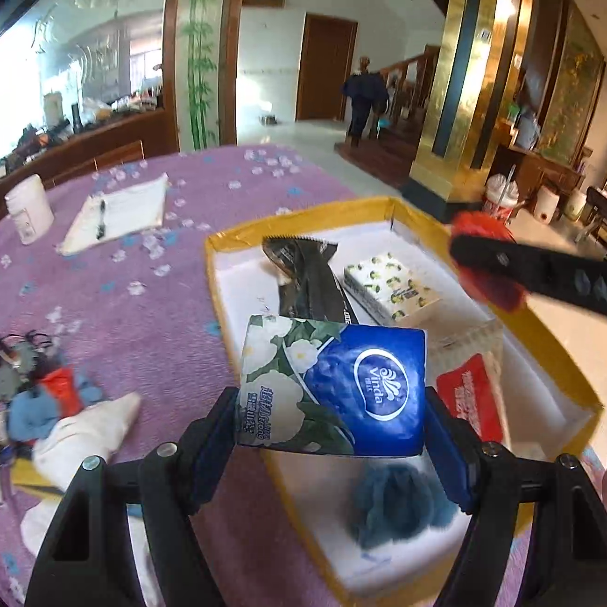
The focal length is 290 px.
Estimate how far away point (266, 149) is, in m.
0.566
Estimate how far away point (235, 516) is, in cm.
13.6
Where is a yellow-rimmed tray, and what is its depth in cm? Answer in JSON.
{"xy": [553, 407], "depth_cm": 18.7}
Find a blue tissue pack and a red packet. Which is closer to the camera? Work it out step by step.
Blue tissue pack: pixel (321, 386), depth ~ 10.3 cm
Red packet: pixel (469, 392), depth ~ 16.4 cm
Depths: 10.3 < 16.4
Answer: blue tissue pack
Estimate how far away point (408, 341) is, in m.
0.111
